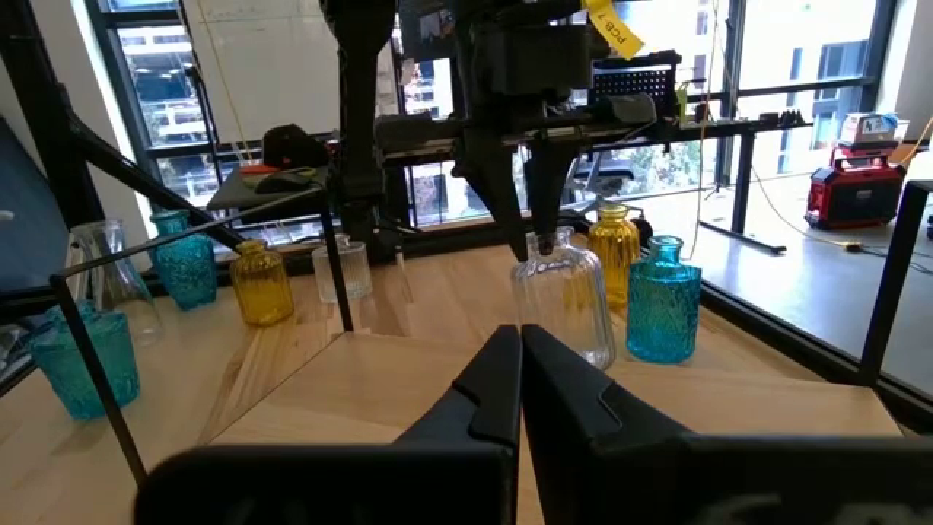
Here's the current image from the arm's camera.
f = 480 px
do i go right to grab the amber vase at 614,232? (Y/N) Y
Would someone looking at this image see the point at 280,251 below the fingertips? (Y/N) N.
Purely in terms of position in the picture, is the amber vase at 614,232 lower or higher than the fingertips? In the picture, the amber vase at 614,232 appears higher than the fingertips.
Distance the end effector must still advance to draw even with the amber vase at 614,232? It's 16.3in.
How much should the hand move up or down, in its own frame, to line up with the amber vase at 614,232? It's 3.9in down in the gripper's frame.
